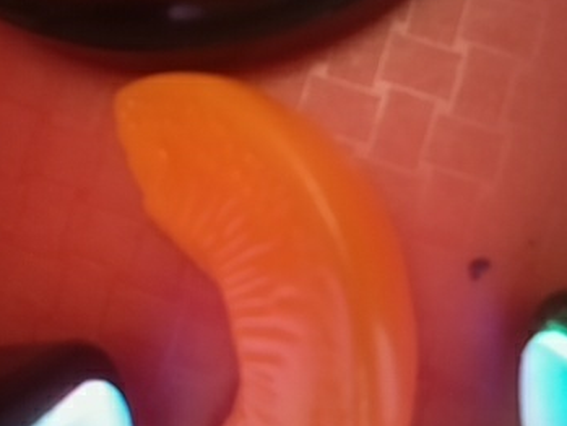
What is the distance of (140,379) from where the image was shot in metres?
0.072

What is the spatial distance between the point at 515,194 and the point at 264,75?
1.45 inches

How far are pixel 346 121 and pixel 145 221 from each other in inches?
1.16

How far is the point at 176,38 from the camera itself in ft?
0.202

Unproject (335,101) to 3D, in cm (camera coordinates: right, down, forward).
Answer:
(0.7, -1.5, 7.0)

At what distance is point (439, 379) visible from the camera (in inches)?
2.73

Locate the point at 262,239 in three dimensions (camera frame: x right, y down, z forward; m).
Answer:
(-0.002, 0.003, 0.062)

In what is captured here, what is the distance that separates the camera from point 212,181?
64mm

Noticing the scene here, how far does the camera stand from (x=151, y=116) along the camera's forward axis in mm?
65

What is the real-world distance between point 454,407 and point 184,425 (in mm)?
35

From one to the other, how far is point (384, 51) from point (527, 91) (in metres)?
0.020

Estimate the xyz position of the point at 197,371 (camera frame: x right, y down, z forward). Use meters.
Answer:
(-0.011, 0.021, 0.072)

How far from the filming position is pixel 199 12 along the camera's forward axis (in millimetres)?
60

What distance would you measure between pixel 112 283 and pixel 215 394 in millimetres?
20

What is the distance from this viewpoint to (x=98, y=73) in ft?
0.236

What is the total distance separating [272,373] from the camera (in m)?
0.062

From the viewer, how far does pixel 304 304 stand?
0.198 feet
